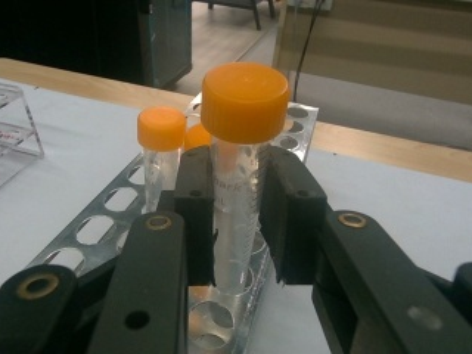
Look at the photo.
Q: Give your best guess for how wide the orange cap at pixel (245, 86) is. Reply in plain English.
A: Something like 18mm.
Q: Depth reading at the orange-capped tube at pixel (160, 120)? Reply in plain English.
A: Roughly 135mm from the viewpoint.
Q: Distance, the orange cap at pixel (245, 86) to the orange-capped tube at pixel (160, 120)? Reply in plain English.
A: About 73mm, straight-line.
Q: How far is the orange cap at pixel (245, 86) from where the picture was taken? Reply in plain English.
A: The camera is 68mm from the orange cap at pixel (245, 86).
